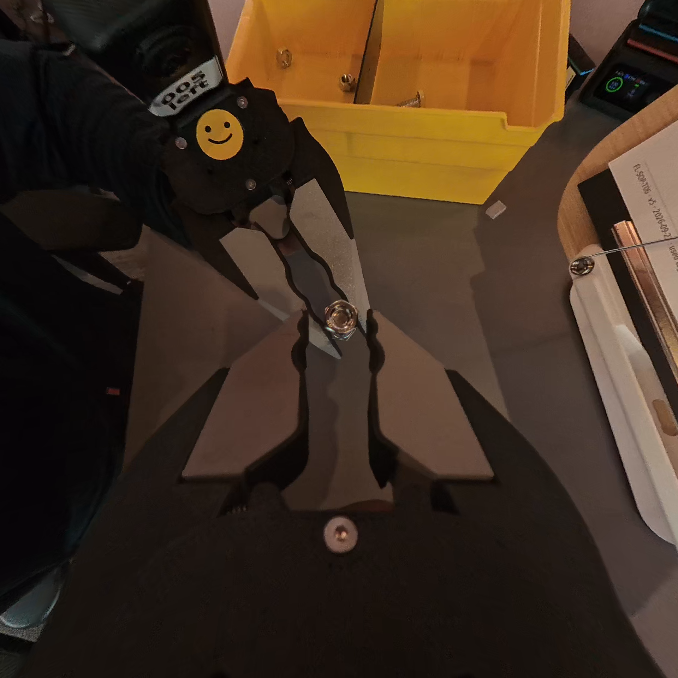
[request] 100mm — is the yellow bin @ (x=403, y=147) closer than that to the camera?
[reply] No
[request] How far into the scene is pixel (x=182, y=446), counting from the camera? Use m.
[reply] Pixel (x=182, y=446) sits about 0.069m away.
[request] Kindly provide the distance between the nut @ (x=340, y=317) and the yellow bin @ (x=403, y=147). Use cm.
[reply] Close to 17.8cm.
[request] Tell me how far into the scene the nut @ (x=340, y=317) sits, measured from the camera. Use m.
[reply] Roughly 0.144m from the viewpoint.
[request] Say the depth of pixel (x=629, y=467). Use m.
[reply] About 0.226m from the camera.
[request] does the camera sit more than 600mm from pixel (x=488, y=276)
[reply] No
